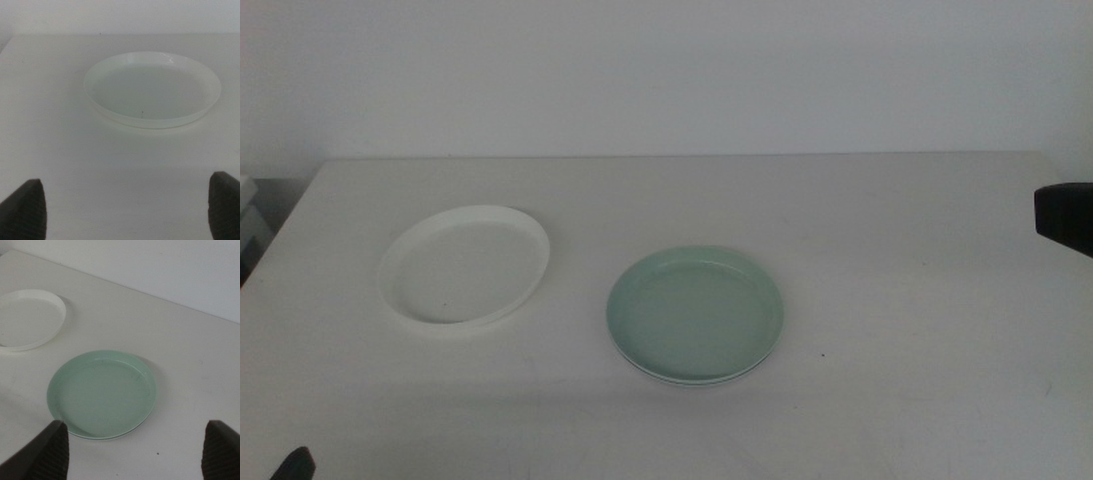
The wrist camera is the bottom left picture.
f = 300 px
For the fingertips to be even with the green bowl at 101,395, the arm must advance 14.4 inches.
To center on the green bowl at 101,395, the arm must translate left.
